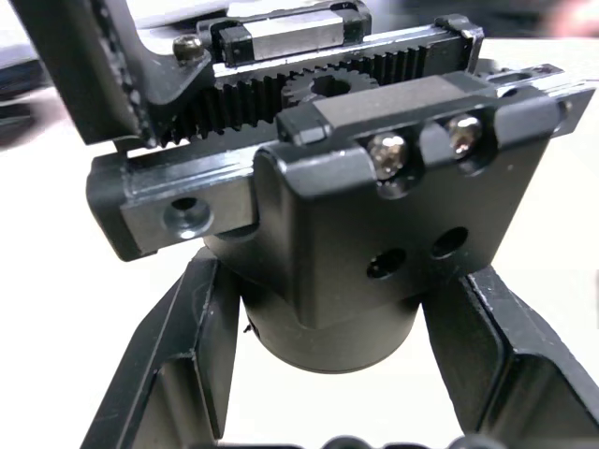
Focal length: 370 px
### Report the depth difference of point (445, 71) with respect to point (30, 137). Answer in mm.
That's about -325 mm.

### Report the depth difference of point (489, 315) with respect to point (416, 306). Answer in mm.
That's about -20 mm.

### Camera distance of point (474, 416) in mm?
I'd estimate 67 mm.

